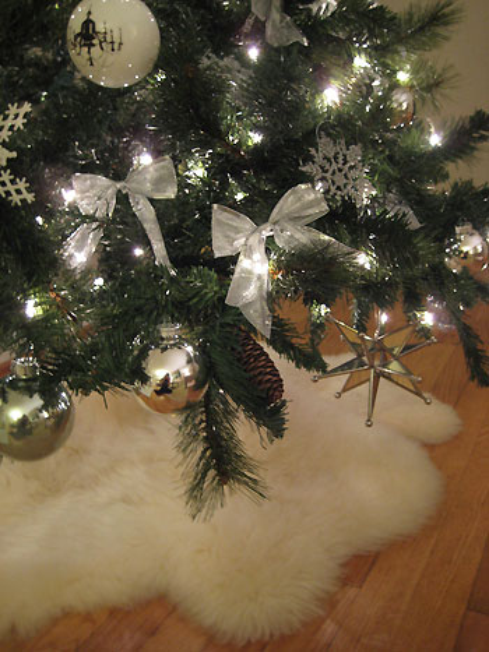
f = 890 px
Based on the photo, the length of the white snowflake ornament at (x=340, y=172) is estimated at 0.091 m.
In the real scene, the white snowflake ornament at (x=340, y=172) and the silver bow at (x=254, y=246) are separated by 0.156 m, point to point.
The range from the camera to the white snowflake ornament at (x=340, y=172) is 1.001 m.
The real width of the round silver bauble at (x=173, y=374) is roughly 0.086 m.
